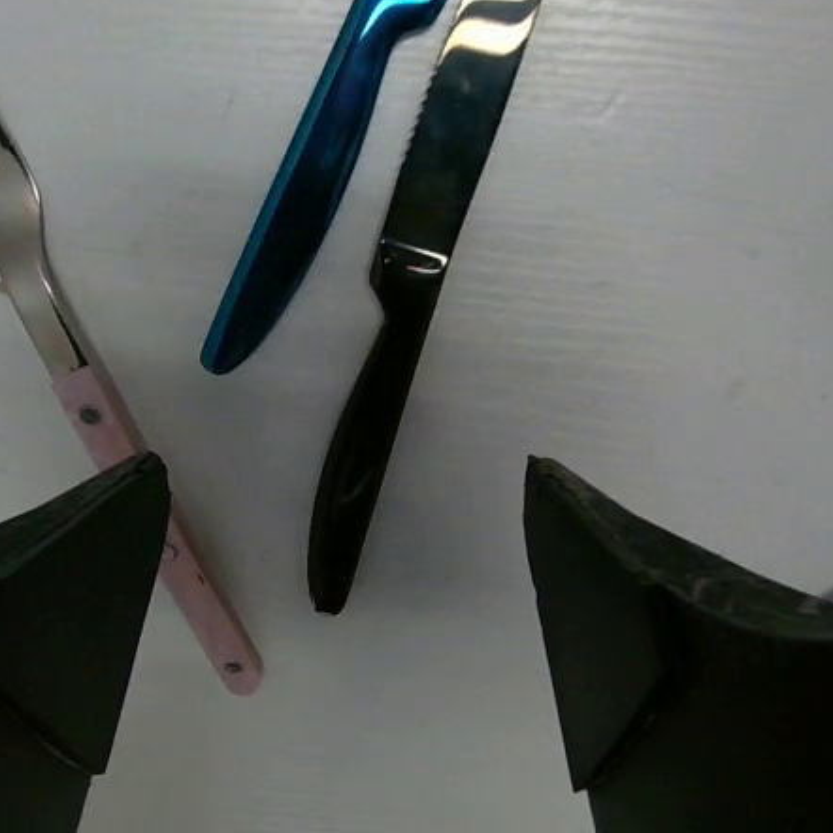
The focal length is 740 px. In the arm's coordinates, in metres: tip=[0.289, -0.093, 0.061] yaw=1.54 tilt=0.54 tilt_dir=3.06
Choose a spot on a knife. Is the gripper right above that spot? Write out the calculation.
Knife: pixel (328, 155)
Where the gripper would land: (347, 378)
Error right in the image ≈ -0.003 m
Error up in the image ≈ 0.059 m
Image right, in the arm's axes = (cos(yaw), sin(yaw)) = (cos(1.54), sin(1.54)) = (0.031, 1.000)
Image up, in the arm's axes = (-sin(yaw), cos(yaw)) = (-1.000, 0.031)
Move = error right * image right + error up * image up = -0.003 * (0.031, 1.000) + 0.059 * (-1.000, 0.031) = (-0.059, -0.001) m
Target = tip + move = (0.289, -0.093) + (-0.059, -0.001) = (0.230, -0.094) m
Distance to move = sqrt((-0.059)^2 + (-0.001)^2) = 0.059 m
Lined up (within 0.02 m)? 0.059 >= 0.02, so no
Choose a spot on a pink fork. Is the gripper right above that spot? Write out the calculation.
Pink fork: pixel (36, 296)
Where the gripper would land: (347, 378)
Error right in the image ≈ -0.081 m
Error up in the image ≈ 0.025 m
Image right, in the arm's axes = (cos(yaw), sin(yaw)) = (cos(1.54), sin(1.54)) = (0.031, 1.000)
Image up, in the arm's axes = (-sin(yaw), cos(yaw)) = (-1.000, 0.031)
Move = error right * image right + error up * image up = -0.081 * (0.031, 1.000) + 0.025 * (-1.000, 0.031) = (-0.028, -0.080) m
Target = tip + move = (0.289, -0.093) + (-0.028, -0.080) = (0.261, -0.173) m
Distance to move = sqrt((-0.028)^2 + (-0.080)^2) = 0.085 m
Lined up (within 0.02 m)? 0.085 >= 0.02, so no
